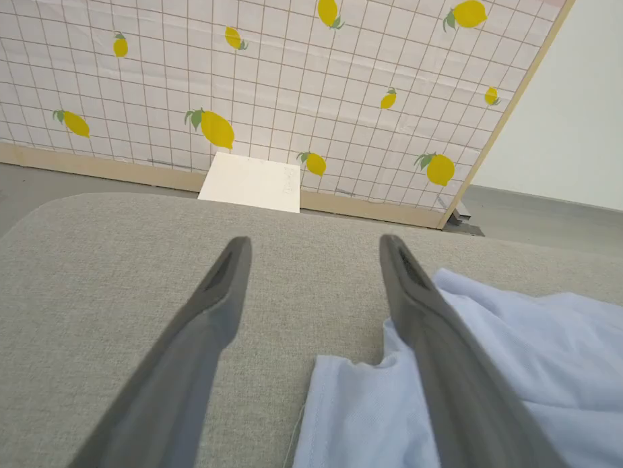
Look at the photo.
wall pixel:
(275, 73)
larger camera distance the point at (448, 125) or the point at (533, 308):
The point at (448, 125).
